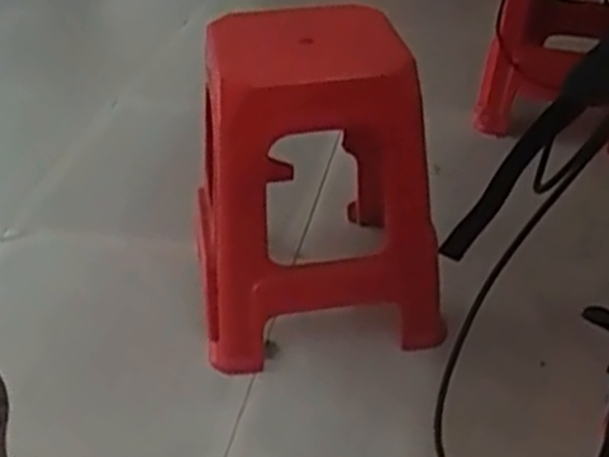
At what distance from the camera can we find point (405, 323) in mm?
1390

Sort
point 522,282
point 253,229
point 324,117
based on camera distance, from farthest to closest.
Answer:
point 522,282 > point 253,229 > point 324,117

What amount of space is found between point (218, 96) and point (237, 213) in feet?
0.592

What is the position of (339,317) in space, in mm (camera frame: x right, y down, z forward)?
(59, 146, 1476)

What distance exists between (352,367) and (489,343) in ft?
0.726

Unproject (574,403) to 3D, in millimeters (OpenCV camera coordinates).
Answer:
(394, 255, 1308)

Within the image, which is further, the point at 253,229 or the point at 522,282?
the point at 522,282

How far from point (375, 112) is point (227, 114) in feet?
0.686

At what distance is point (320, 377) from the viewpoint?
1.379m

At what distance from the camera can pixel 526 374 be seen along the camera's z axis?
1.347 meters

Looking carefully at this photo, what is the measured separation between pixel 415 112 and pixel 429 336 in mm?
354

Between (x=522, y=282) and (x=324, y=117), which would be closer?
(x=324, y=117)

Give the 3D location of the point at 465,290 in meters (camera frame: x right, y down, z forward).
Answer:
(0.265, 0.102, 1.471)

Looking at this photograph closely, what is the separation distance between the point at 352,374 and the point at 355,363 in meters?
0.031

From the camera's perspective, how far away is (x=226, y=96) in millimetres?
1224

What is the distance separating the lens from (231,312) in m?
1.395

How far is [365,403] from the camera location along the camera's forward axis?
131.9cm

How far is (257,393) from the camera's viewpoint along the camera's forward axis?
1.377 m

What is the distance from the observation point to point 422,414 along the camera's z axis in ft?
4.164

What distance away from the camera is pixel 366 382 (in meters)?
1.359

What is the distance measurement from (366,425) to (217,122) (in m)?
0.482

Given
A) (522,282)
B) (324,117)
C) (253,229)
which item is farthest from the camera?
(522,282)

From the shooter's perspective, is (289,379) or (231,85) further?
(289,379)
